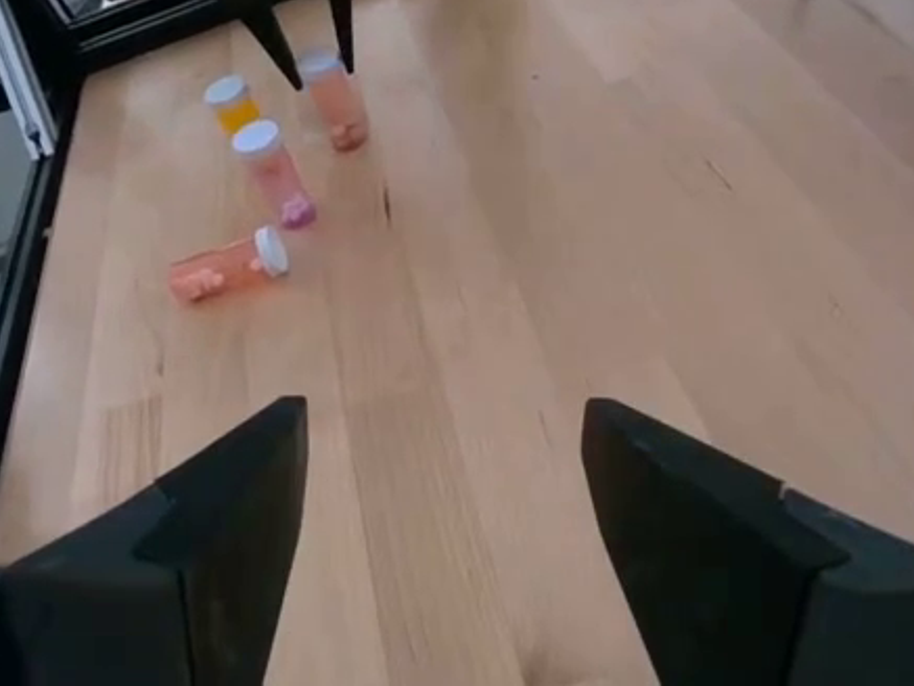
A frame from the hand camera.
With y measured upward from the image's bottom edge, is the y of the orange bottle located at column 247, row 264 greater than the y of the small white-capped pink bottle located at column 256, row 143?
no
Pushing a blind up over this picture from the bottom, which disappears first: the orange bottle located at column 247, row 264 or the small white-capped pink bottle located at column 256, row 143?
the orange bottle
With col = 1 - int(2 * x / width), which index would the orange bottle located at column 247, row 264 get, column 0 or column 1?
column 1
